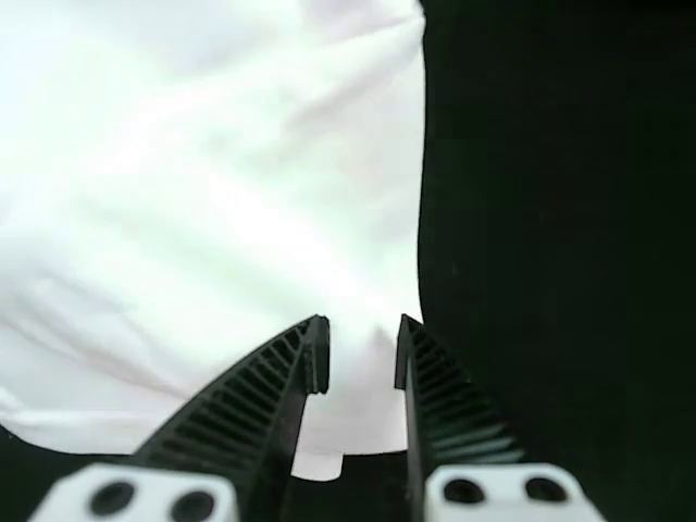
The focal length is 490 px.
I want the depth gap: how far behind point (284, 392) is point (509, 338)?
about 0.047 metres

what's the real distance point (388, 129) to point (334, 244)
about 0.034 metres

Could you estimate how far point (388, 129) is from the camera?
about 0.133 metres

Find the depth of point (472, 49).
about 0.125 metres

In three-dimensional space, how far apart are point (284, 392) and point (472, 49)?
about 0.094 metres

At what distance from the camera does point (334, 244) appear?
about 0.137 metres

